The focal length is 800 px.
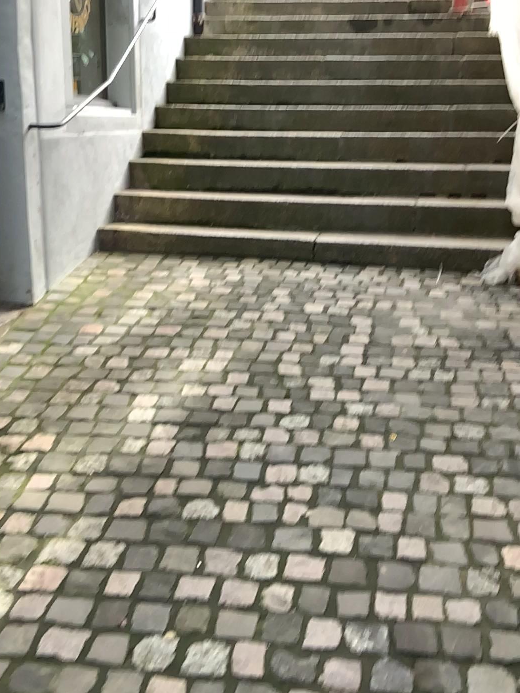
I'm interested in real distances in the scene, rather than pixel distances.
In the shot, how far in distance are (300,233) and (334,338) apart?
52.6 inches

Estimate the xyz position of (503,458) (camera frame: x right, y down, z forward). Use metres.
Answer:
(0.75, 0.35, 2.47)

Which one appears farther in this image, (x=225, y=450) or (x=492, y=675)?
(x=225, y=450)

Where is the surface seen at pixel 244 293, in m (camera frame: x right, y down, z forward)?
(-0.07, -0.26, 3.84)

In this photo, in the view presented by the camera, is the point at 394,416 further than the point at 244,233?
No

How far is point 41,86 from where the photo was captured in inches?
146

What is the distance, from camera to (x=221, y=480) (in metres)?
2.42

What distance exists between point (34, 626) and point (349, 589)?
29.3 inches

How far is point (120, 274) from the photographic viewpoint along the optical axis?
162 inches

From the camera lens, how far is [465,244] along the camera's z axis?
4213 millimetres

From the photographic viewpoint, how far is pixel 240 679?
68.4 inches

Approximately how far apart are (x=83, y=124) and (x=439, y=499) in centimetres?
282

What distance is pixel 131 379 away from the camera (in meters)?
3.04

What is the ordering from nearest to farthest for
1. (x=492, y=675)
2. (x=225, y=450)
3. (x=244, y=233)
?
1. (x=492, y=675)
2. (x=225, y=450)
3. (x=244, y=233)

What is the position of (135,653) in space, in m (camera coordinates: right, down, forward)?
(-0.27, 0.68, 1.81)

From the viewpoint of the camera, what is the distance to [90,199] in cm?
436

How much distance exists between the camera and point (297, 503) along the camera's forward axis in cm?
231

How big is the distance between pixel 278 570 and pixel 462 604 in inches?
18.0

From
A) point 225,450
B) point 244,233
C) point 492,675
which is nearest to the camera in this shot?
point 492,675

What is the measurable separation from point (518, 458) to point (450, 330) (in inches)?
38.6

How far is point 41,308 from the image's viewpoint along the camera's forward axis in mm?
3681

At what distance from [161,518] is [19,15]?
2.42m
